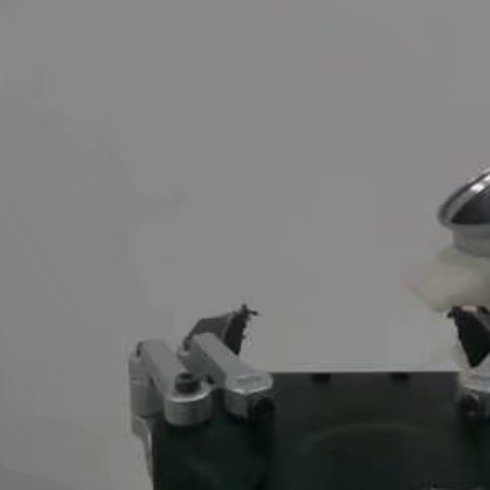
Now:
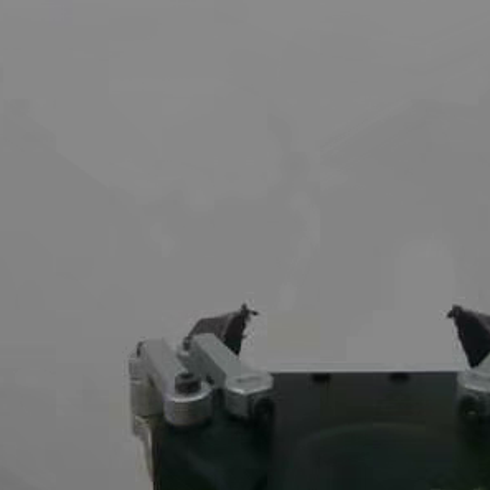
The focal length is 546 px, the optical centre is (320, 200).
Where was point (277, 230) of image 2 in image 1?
[217, 185]
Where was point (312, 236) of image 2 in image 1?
[253, 191]
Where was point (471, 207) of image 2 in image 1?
[412, 159]
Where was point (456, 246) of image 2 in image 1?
[397, 198]
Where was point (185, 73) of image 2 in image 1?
[114, 21]
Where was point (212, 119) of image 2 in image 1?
[144, 70]
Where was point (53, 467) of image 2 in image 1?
out of view
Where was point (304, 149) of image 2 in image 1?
[242, 101]
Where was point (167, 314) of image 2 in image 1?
[105, 274]
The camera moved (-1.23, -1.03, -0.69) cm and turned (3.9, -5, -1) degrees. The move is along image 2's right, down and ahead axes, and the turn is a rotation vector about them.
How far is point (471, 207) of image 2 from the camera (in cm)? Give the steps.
Match in image 1: (412, 159)
Lens distortion: small
With the camera's turn undone = (412, 159) rotated by (-3.9, 5, 1) degrees = (462, 198)
Shift in x = 462 - 471 = -9 px, too small to triangulate
Depth ≈ 60.3 cm
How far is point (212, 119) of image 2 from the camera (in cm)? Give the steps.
Match in image 1: (144, 70)
Lens distortion: small
With the camera's turn undone = (144, 70) rotated by (-3.9, 5, 1) degrees = (199, 109)
Shift in x = 199 - 212 = -13 px
Pixels from centre = 199 - 320 = -121 px
Depth = (focal length · move right - pixels from centre · move ahead) / shift = (546 · (-1.23) - (-121) · (-0.69)) / (-13) = (-671.58 - 83.49) / (-13) = -755.07 / (-13) = 58.1 cm
